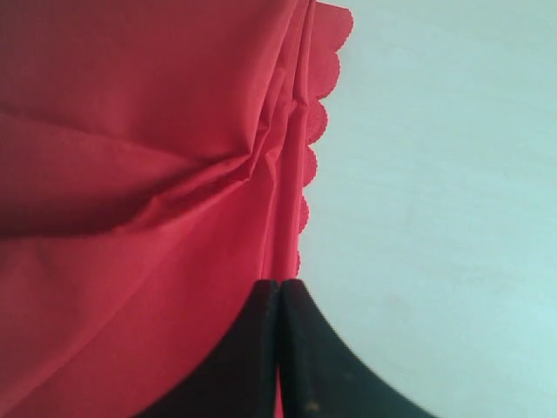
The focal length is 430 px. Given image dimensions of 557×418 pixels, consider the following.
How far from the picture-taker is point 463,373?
0.983ft

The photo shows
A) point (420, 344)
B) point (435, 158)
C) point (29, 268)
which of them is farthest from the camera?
point (435, 158)

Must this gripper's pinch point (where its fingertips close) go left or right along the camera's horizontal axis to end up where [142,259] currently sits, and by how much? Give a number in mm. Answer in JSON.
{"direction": "left", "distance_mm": 88}

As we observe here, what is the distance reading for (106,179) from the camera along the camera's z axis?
0.964ft

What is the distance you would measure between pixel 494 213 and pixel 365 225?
0.098m

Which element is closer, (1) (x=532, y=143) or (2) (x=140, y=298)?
(2) (x=140, y=298)

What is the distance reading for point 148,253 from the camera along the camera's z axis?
28.0 cm

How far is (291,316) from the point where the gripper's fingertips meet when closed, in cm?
2.7

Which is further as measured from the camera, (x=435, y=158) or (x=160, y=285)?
(x=435, y=158)

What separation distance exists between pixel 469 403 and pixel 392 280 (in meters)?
0.096

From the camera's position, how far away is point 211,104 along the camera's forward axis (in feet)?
1.013

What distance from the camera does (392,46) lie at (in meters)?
0.338

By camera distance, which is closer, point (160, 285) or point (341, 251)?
point (160, 285)

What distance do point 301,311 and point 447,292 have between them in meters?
0.246

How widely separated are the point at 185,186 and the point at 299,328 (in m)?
0.219

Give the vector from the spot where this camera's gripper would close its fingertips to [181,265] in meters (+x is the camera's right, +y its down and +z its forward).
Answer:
(-0.065, 0.015, 0.169)

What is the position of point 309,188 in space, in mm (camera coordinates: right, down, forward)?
(24, -3, 311)

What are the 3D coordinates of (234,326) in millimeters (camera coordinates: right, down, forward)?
(-9, 28, 90)

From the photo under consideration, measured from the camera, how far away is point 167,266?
286 millimetres

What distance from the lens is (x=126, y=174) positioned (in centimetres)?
29.5

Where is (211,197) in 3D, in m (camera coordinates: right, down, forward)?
(-0.045, 0.003, 0.296)

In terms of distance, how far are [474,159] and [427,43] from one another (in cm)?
9.8

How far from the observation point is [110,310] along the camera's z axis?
0.269 m

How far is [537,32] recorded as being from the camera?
35.1cm

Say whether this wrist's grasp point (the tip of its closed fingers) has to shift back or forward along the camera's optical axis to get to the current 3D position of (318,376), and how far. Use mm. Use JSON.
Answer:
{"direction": "back", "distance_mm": 48}

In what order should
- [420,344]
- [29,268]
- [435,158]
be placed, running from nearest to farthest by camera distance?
[29,268] → [420,344] → [435,158]

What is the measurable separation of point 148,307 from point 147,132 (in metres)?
0.119
